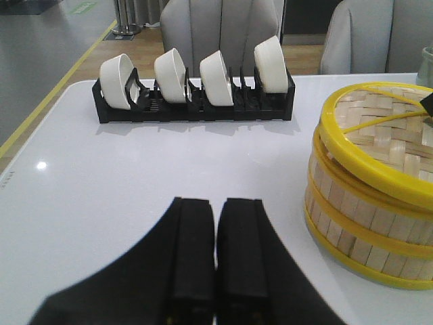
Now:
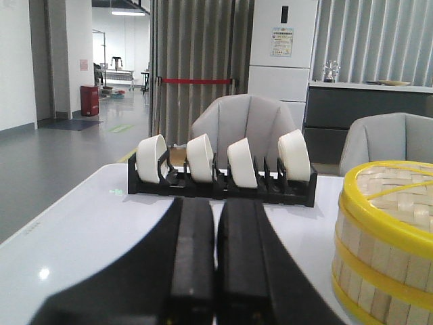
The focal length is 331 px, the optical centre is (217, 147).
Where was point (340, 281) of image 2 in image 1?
[311, 214]
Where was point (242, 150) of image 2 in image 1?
[215, 68]
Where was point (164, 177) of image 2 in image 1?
[135, 101]
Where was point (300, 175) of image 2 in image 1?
[277, 88]
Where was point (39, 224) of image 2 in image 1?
[13, 173]
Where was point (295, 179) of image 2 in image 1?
[273, 92]
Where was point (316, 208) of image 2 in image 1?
[294, 121]
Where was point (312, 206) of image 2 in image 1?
[289, 119]
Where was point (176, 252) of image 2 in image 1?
on the gripper
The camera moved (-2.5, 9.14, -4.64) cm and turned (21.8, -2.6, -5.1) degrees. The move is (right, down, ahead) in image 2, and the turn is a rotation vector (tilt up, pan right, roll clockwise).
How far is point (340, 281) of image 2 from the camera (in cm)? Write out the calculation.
Match in image 1: (311, 214)
Lens distortion: small
With the camera's turn undone = (311, 214) rotated by (-21.8, 2.6, 5.1) degrees = (332, 378)
Shift in y = 378 − 281 = 97 px
Pixels from centre = 378 − 147 = 231 px
Depth = (focal length × move down − pixels from centre × move ahead) / shift = (331 × 9.14 − 231 × (-4.64)) / 97 = (3025.34 − (-1071.84)) / 97 = 4097.18 / 97 = 42.2 cm
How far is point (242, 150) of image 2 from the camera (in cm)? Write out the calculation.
Match in image 1: (215, 68)
Lens distortion: small
With the camera's turn undone = (215, 68) rotated by (-21.8, 2.6, 5.1) degrees = (231, 196)
Shift in y = 196 − 150 = 46 px
Pixels from centre = 196 − 147 = 49 px
Depth = (focal length × move down − pixels from centre × move ahead) / shift = (331 × 9.14 − 49 × (-4.64)) / 46 = (3025.34 − (-227.36)) / 46 = 3252.7 / 46 = 70.7 cm
